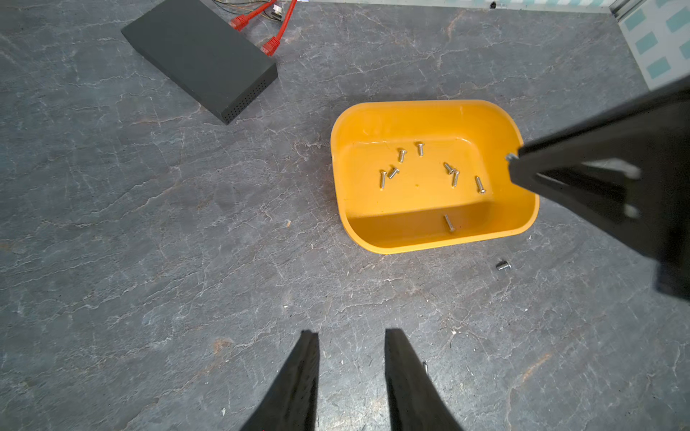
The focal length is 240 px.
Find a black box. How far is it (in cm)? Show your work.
Location: (180, 36)
Endpoints: (175, 82), (225, 21)
Span in the image = √((225 − 175)² + (82 − 21)²) = 79 px
Physical span ≈ 10.3 cm
Distance = focal length × physical span / span in the image = 240 × 10.3 / 79 = 31.3 cm
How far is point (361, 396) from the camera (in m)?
0.27
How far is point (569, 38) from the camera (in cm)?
47.1
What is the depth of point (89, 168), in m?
0.28
